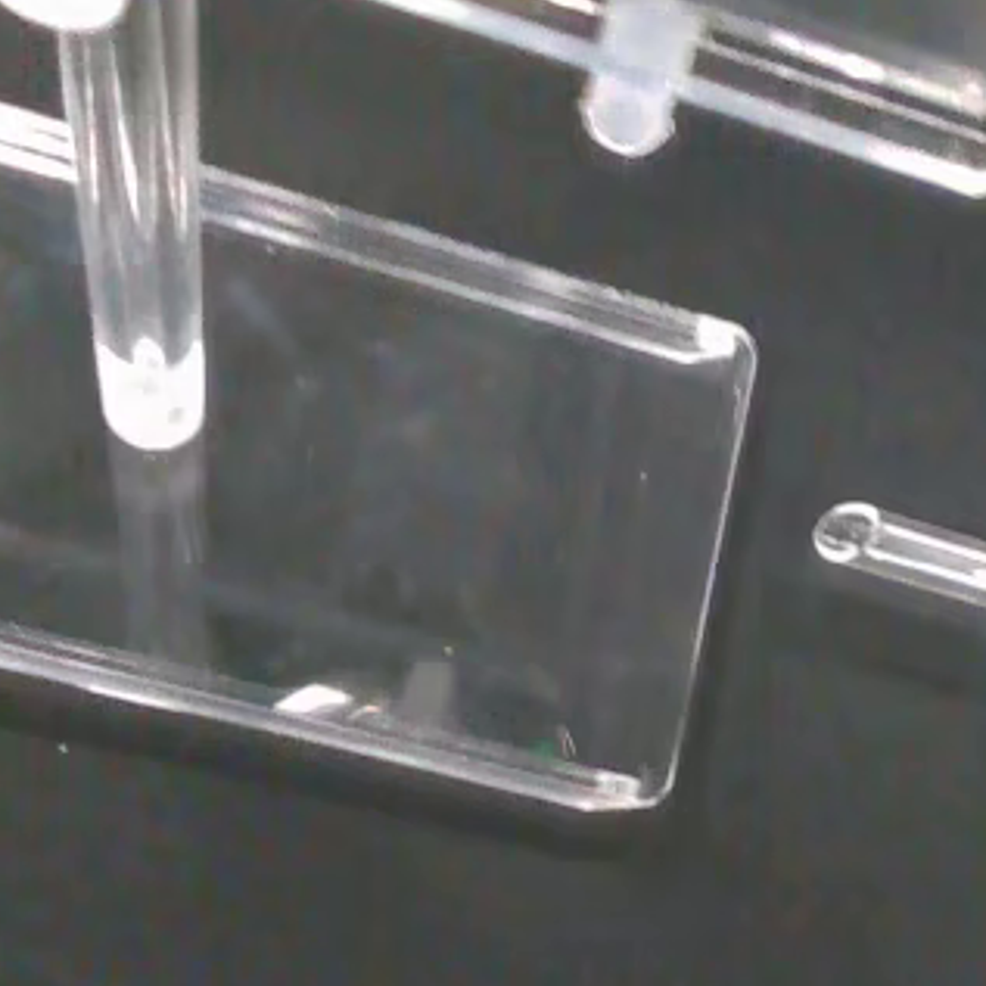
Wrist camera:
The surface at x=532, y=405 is 0 centimetres above the work surface.
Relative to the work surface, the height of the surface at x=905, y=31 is 18 centimetres.
